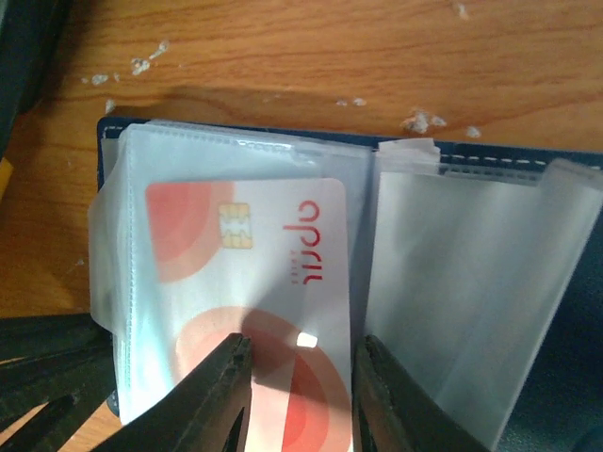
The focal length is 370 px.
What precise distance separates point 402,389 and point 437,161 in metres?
0.045

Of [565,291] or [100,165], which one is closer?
[565,291]

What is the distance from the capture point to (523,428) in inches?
3.35

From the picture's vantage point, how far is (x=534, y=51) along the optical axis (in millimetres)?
75

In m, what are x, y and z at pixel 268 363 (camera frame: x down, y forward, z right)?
(0.035, 0.092, -0.008)

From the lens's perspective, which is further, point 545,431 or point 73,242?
point 73,242

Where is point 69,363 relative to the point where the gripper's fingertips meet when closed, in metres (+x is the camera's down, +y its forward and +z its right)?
(0.007, 0.007, -0.067)

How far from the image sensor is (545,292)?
0.074 m

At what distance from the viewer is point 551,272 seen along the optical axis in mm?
72

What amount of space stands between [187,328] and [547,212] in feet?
0.292

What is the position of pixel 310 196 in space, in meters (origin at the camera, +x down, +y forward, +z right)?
(-0.006, 0.081, 0.002)

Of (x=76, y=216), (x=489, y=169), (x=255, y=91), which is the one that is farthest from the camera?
(x=76, y=216)

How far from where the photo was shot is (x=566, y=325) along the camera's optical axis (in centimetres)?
7.8

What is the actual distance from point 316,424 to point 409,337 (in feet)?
0.106

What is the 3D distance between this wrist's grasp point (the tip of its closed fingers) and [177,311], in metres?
0.036

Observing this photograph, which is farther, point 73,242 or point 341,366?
point 73,242

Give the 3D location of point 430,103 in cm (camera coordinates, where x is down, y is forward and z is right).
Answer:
(-2.8, 8.3, 2.9)

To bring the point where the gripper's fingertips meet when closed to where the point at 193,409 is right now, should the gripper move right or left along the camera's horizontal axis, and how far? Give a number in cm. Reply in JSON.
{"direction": "left", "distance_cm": 1.8}

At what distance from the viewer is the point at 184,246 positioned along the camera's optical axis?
94 mm

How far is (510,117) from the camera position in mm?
78

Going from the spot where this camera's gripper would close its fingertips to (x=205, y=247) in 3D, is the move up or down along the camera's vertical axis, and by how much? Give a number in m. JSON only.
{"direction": "up", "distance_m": 0.027}

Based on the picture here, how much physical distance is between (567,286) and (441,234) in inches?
1.11

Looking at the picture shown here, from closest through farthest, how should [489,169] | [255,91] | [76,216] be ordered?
[489,169] → [255,91] → [76,216]

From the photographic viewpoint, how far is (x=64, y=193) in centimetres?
12.7

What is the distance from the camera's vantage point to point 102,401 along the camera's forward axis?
0.116 meters

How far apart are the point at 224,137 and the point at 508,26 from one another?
6.5 centimetres
